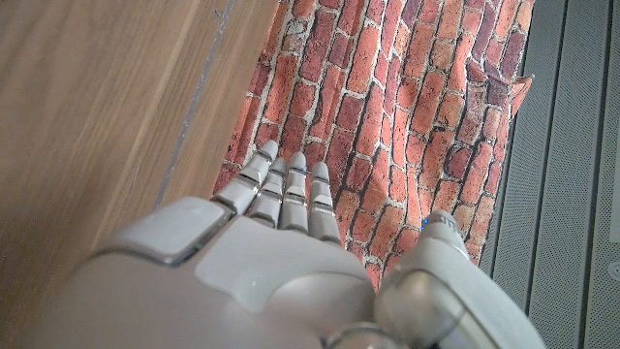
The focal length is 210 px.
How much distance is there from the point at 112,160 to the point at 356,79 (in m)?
0.56

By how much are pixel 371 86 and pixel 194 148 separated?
0.48 meters

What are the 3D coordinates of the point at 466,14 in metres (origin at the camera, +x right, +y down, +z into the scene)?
(0.500, -0.508, 0.704)

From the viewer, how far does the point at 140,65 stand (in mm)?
192

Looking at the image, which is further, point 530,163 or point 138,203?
point 530,163

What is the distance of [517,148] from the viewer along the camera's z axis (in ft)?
4.44

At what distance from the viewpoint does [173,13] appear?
213 millimetres

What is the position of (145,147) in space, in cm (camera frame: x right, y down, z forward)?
(-18.1, -3.4, 23.2)

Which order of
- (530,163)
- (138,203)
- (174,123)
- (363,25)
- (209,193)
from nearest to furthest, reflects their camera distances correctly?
(138,203) < (174,123) < (209,193) < (363,25) < (530,163)

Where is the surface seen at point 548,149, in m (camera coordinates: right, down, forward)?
(1.318, -0.167, 1.207)

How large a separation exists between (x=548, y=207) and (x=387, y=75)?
1204 mm

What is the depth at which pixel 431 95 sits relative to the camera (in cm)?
67.8

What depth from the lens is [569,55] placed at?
4.038 feet

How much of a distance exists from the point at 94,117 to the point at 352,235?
2.025ft

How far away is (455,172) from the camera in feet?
2.24

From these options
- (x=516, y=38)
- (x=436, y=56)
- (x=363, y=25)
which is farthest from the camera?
(x=516, y=38)

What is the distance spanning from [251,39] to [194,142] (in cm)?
27.8

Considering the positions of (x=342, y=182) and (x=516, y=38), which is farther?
(x=516, y=38)

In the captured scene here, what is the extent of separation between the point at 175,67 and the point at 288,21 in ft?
1.57

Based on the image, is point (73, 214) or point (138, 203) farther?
point (138, 203)

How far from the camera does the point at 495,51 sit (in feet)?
2.43

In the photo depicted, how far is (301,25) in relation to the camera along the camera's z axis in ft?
1.98

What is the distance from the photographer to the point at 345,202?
643mm
